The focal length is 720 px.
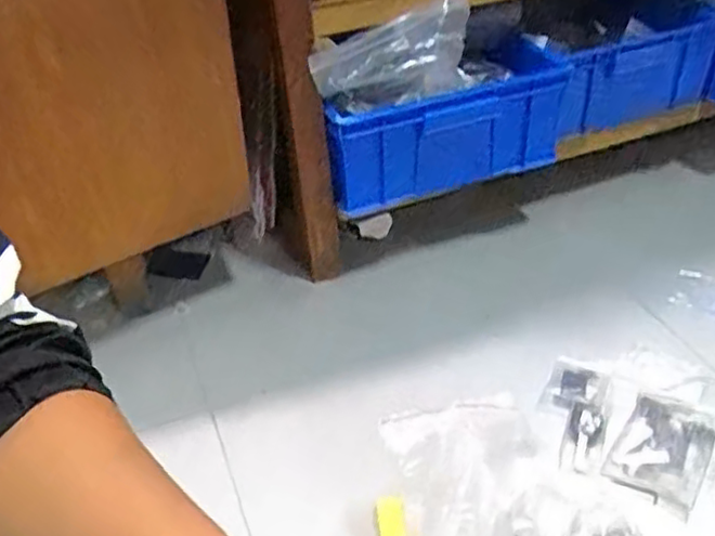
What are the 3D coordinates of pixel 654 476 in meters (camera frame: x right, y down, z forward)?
(0.313, 0.220, 0.769)

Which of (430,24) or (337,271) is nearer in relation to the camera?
(430,24)

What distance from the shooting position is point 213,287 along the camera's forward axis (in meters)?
1.03

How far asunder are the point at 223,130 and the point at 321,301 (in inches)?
11.53

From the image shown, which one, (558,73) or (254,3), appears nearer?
(254,3)

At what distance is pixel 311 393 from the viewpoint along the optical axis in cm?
92.8

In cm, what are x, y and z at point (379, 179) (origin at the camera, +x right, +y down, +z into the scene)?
(2.9, -11.6, 95.4)

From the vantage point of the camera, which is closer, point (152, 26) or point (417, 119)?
point (152, 26)

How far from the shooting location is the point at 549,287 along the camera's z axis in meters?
1.09

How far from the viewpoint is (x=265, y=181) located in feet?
3.44

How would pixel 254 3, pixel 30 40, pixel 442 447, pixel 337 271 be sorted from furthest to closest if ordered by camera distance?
pixel 337 271, pixel 254 3, pixel 30 40, pixel 442 447

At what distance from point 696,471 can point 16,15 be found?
838mm

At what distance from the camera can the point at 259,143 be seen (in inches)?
39.48

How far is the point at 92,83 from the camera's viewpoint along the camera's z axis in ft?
2.49

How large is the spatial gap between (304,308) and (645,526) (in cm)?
49.6

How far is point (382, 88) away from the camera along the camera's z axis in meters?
0.89

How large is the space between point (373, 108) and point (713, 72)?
21.40 inches

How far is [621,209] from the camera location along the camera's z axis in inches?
45.21

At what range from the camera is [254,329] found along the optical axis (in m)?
0.98

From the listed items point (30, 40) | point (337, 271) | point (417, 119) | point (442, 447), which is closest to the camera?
point (442, 447)

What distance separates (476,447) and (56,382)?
0.44 meters

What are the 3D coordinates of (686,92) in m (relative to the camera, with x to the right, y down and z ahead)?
(0.490, -0.261, 1.108)

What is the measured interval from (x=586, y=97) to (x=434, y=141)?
0.883 ft
